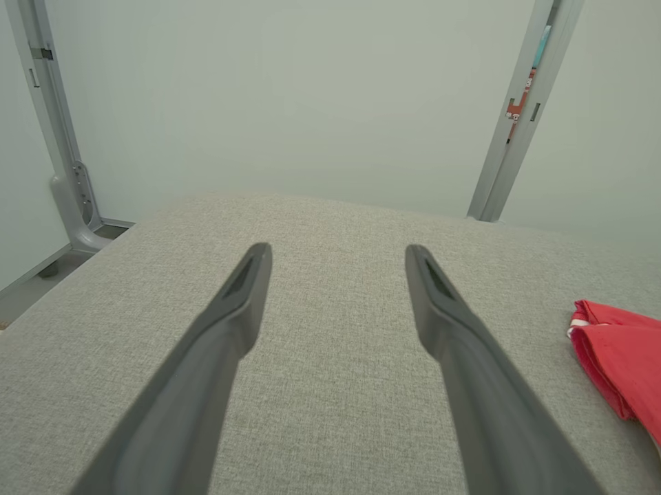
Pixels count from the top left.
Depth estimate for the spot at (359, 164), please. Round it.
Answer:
74cm.
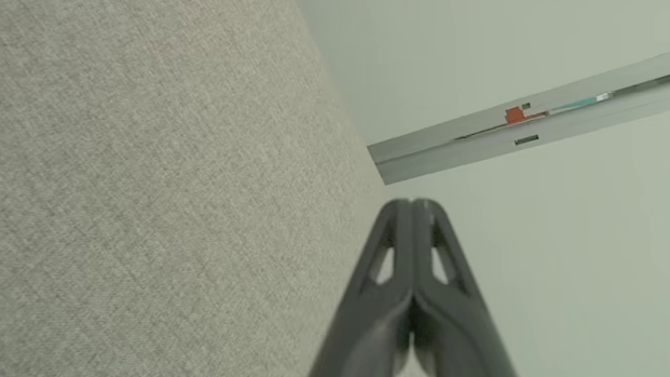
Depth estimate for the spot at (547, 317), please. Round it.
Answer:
88cm.
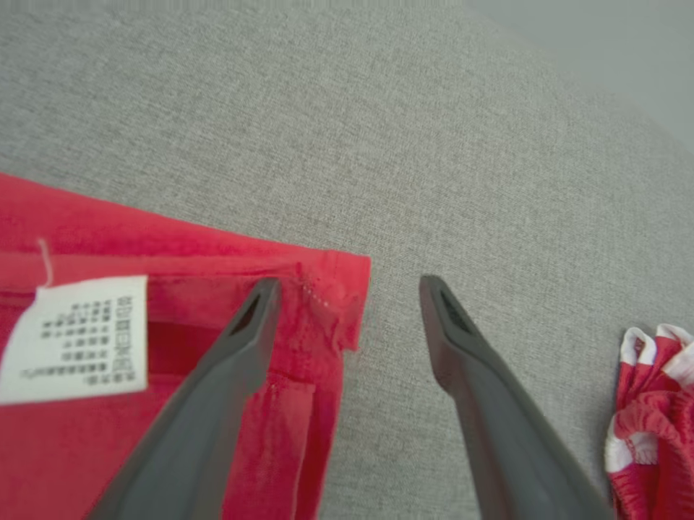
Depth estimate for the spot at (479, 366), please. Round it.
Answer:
8cm.
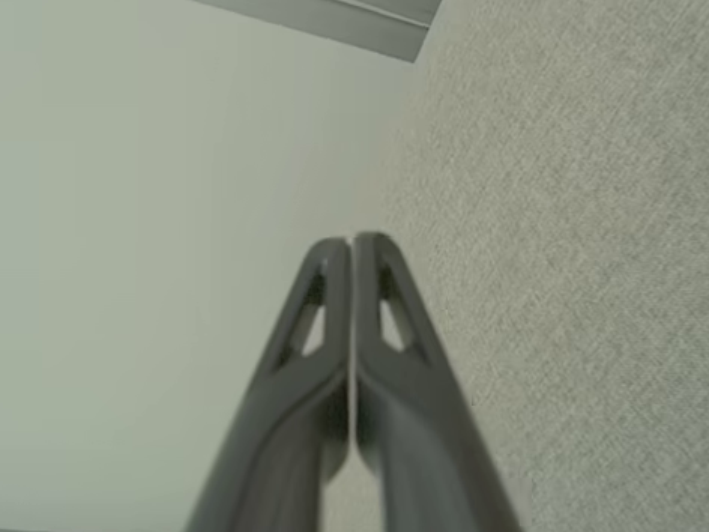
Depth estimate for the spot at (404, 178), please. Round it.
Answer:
39cm.
